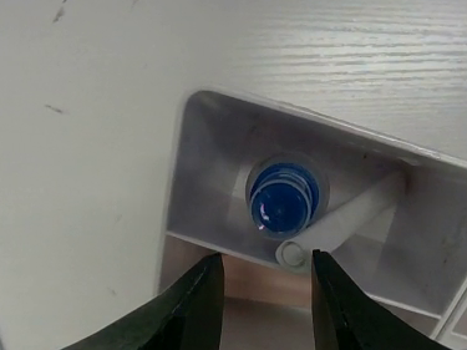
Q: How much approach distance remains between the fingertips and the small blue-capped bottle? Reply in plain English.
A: The approach depth from the fingertips to the small blue-capped bottle is about 1.3cm.
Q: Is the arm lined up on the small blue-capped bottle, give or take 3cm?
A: yes
